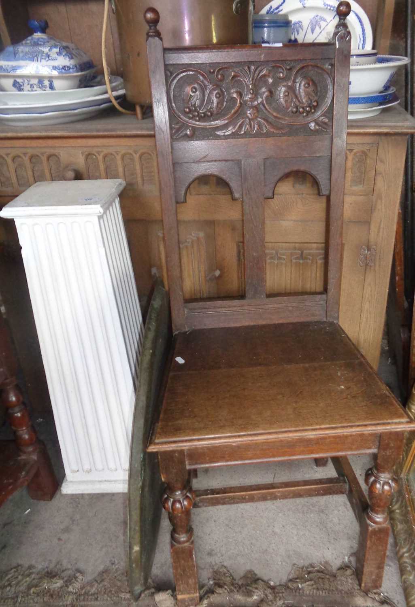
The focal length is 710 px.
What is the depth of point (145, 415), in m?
1.591
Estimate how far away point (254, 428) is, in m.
1.478
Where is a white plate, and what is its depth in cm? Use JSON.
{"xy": [369, 110], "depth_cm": 179.5}
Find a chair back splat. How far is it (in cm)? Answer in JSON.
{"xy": [252, 155], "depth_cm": 171.0}
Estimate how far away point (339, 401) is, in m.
1.536
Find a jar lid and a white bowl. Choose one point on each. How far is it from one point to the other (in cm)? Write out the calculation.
Jar lid: pixel (271, 18), depth: about 176.0 cm
White bowl: pixel (374, 75), depth: about 173.9 cm
Gap across the image: about 29.0 cm
Depth gap = 176.0 - 173.9 = 2.1 cm
Total distance = sqrt(gap across the image^2 + depth gap^2) = sqrt(29.0^2 + 2.1^2) = 29.1 cm
